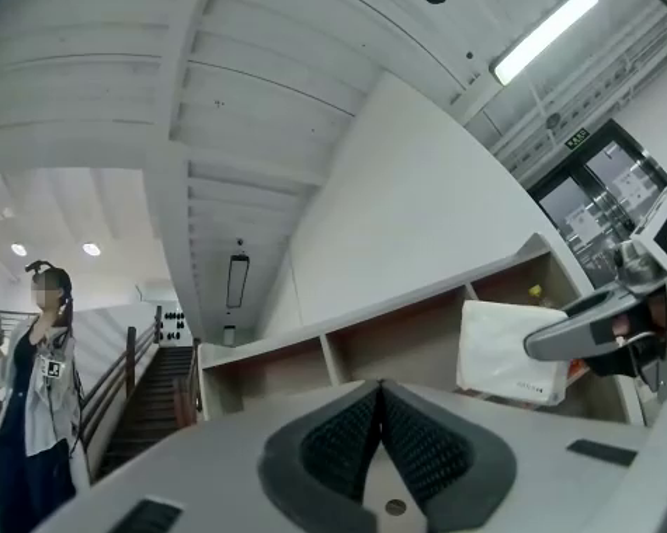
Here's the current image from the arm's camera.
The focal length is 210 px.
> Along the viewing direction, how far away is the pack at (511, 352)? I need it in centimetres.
14.2 centimetres
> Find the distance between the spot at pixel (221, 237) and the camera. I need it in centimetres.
230.5 centimetres
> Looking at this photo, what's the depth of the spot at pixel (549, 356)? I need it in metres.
0.106 metres
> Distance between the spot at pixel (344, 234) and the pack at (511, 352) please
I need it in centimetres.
134.6 centimetres
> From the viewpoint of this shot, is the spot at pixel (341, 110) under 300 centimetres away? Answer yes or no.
yes
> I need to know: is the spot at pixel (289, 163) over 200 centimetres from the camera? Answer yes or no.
no
